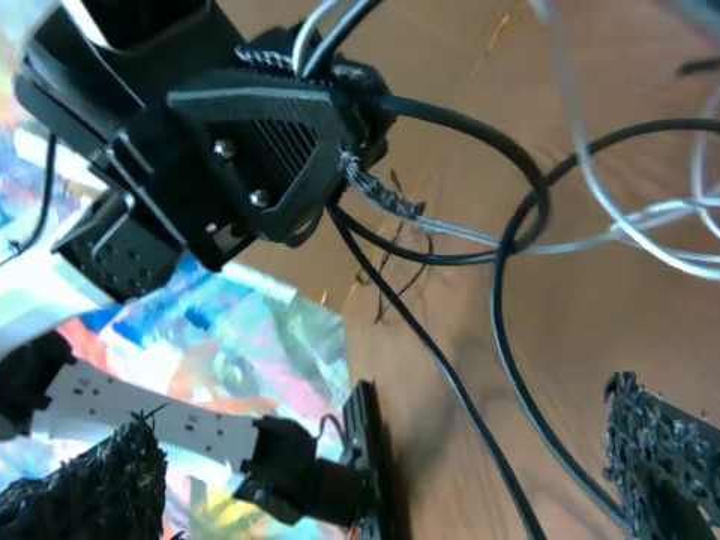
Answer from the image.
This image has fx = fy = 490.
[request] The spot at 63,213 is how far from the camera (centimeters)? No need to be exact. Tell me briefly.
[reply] The estimated depth of the spot at 63,213 from the camera is 96 centimetres.
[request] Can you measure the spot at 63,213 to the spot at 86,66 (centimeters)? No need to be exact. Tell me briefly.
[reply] The distance of the spot at 63,213 from the spot at 86,66 is about 86 centimetres.
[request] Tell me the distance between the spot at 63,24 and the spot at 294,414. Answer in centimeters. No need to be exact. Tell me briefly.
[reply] Going straight from the spot at 63,24 to the spot at 294,414 covers 108 centimetres.
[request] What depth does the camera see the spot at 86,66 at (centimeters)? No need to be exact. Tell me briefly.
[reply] The spot at 86,66 lies at roughly 22 centimetres from the camera.
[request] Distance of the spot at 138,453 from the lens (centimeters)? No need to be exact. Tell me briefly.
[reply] The spot at 138,453 is at a depth of 9 centimetres.
